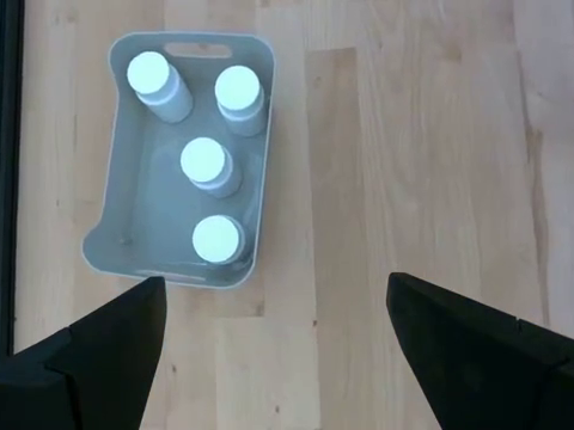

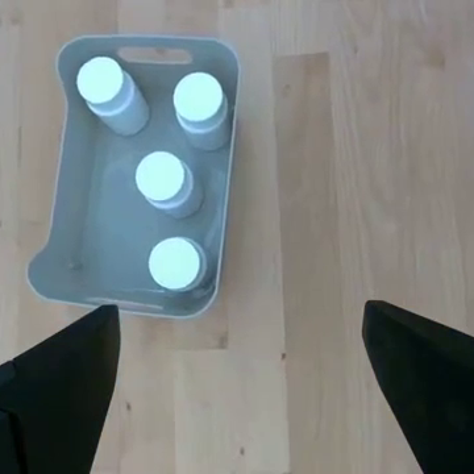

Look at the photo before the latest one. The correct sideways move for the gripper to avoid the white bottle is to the right.
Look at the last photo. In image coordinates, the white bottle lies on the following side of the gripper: left.
